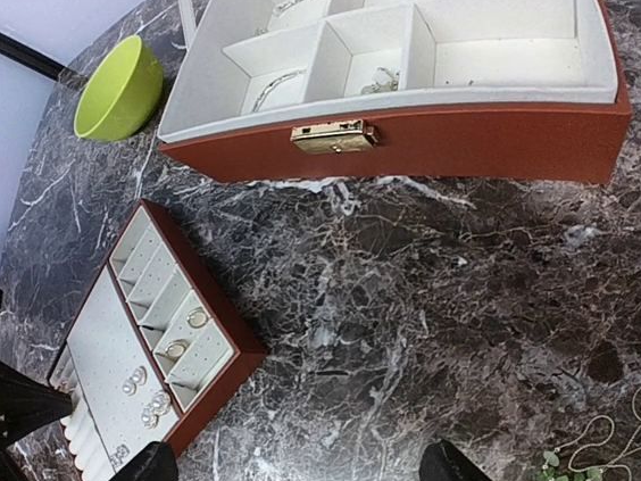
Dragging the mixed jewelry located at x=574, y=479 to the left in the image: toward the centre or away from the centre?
toward the centre
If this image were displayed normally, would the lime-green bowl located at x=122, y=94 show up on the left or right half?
left
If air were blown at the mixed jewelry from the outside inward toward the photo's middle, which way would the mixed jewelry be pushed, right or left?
left
